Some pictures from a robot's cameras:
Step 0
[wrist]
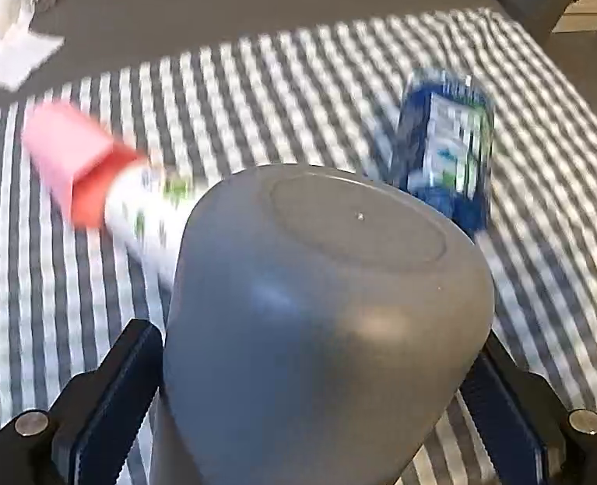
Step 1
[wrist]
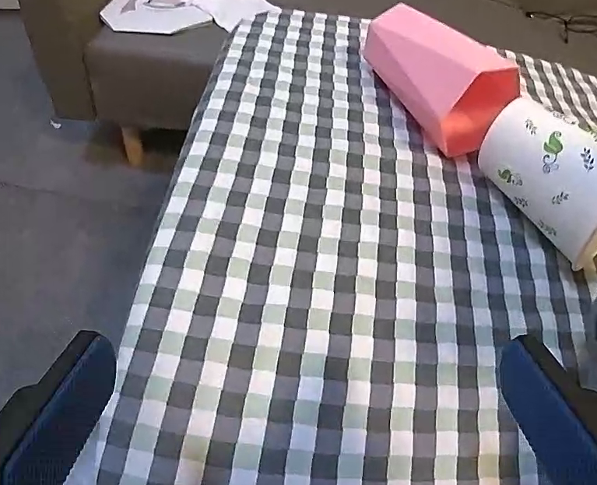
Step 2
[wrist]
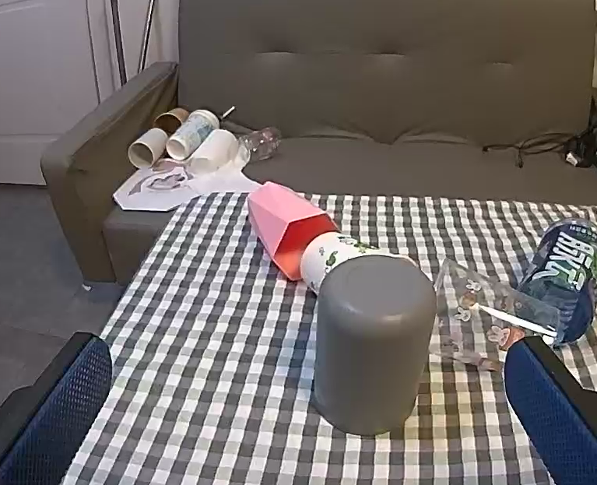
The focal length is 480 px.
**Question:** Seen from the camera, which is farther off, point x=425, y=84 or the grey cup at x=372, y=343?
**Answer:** Point x=425, y=84.

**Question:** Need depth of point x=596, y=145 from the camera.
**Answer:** 107.1cm.

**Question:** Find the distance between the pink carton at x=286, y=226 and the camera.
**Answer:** 39.5cm.

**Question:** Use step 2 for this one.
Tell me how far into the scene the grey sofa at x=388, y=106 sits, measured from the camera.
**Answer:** 117.4cm.

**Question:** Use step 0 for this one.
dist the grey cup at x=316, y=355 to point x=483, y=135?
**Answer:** 25.2cm.

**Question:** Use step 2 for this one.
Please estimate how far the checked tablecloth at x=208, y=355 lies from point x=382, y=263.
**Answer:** 15.5cm.

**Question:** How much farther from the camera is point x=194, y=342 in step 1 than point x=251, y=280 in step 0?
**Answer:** 10.5cm.

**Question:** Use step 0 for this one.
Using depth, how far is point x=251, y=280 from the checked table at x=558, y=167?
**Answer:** 35.5cm.

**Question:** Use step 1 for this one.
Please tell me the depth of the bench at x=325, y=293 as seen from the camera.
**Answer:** 20.4cm.

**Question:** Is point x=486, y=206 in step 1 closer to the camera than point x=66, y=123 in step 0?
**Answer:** Yep.

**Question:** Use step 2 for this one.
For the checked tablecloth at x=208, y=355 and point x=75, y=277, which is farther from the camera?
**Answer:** Point x=75, y=277.

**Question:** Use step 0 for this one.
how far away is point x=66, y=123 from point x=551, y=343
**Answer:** 35.6cm.

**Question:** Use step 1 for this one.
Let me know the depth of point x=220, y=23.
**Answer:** 70.7cm.

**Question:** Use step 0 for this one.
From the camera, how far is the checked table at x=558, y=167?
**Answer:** 34.8cm.

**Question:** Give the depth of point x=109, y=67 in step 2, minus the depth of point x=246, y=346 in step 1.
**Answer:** 118.8cm.

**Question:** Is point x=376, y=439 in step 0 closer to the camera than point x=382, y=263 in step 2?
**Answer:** Yep.

